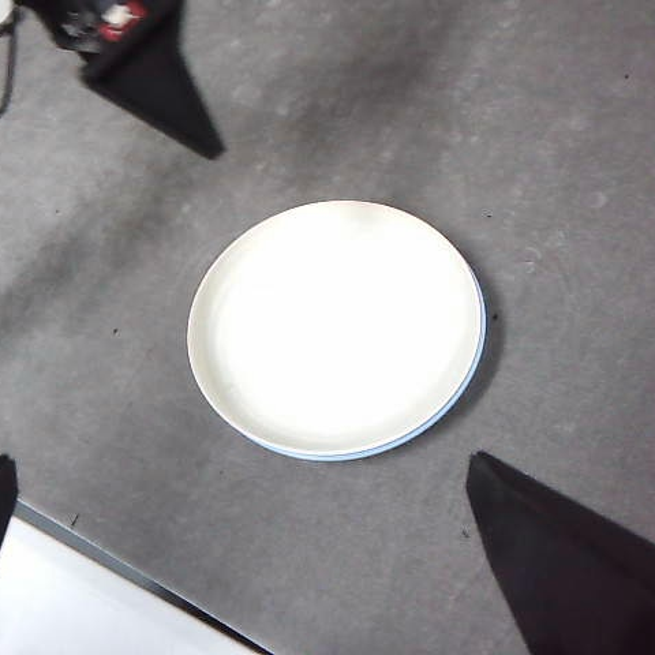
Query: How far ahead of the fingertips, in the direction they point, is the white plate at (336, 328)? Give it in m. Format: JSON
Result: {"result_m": 0.316}
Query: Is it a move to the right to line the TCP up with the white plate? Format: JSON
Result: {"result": true}
